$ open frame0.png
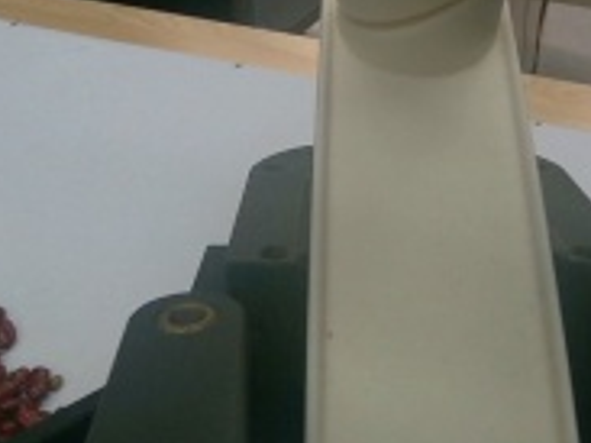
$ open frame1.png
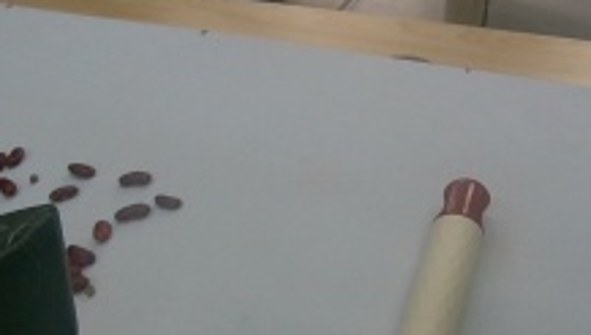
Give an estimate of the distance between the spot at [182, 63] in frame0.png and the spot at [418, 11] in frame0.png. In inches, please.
approx. 16.4 inches
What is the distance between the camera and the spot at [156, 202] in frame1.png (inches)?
approx. 12.4 inches
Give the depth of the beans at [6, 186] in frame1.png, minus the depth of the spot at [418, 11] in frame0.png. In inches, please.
9.7 inches
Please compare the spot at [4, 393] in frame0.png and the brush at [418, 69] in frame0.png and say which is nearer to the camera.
the brush at [418, 69] in frame0.png
